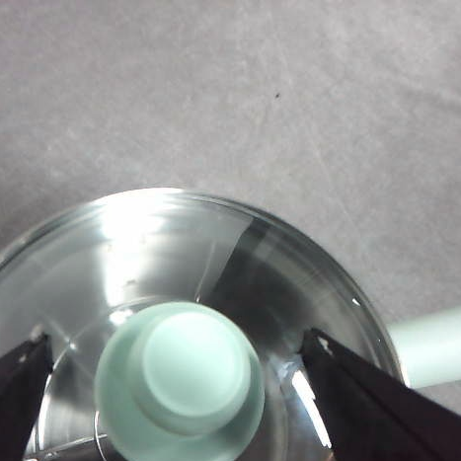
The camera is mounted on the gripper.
**Question:** Relative to the TCP, is the lid at 127,252 off to the right? Reply YES or NO.
**Answer:** NO

**Question:** find the forward offset of the lid at 127,252 from the fingertips along the tool axis
**Answer:** 2.7 inches

